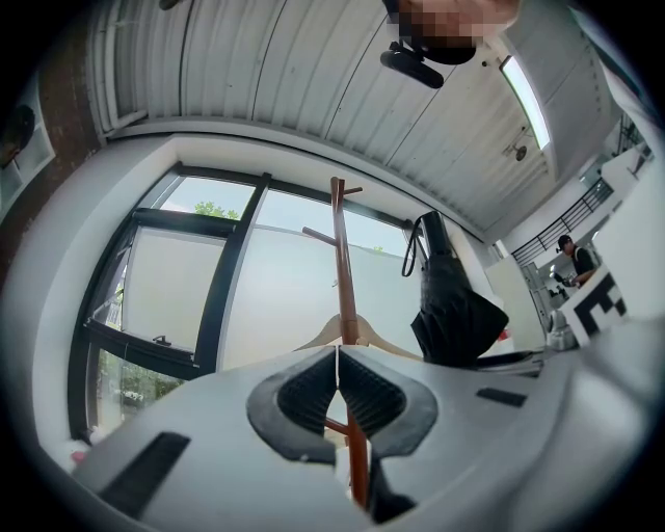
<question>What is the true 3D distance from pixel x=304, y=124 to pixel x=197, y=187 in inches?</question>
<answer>roughly 45.2 in</answer>
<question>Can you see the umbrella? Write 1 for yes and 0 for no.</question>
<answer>1</answer>
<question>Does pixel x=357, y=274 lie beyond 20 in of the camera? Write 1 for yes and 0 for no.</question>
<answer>1</answer>
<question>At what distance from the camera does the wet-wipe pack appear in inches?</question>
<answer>not found</answer>
